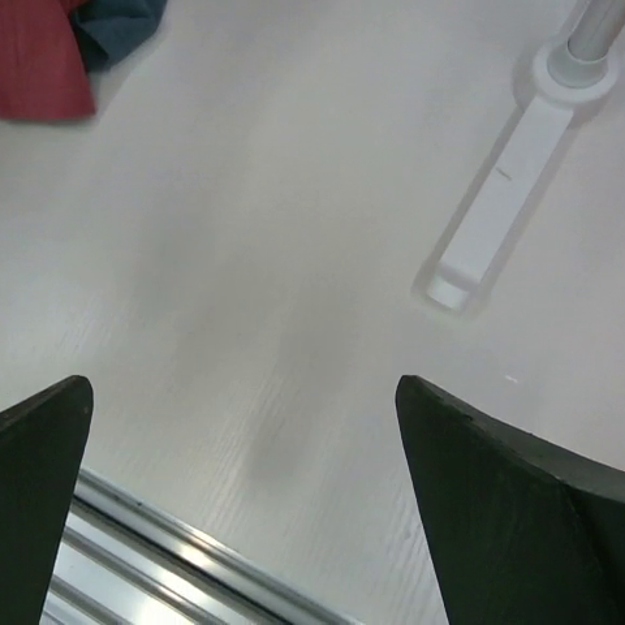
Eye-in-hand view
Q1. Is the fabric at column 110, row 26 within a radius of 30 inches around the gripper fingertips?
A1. Yes.

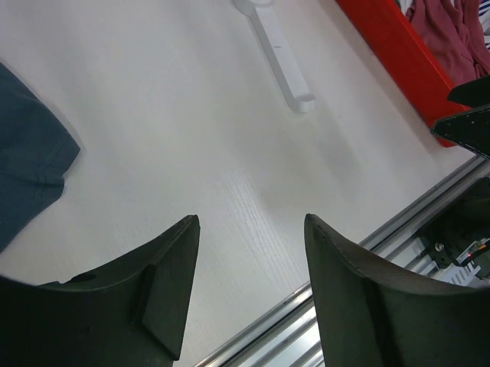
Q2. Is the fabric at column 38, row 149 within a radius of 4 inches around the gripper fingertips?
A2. No.

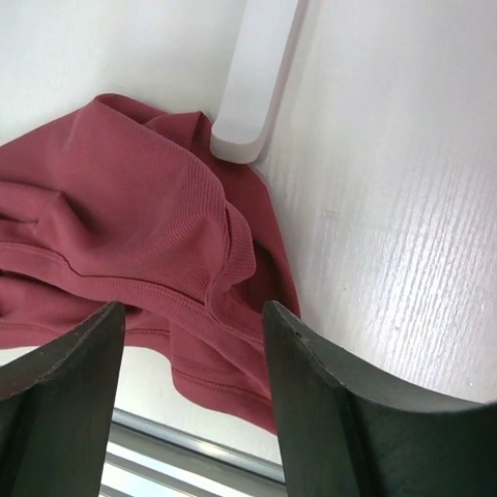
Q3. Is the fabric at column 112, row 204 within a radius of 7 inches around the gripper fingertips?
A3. Yes.

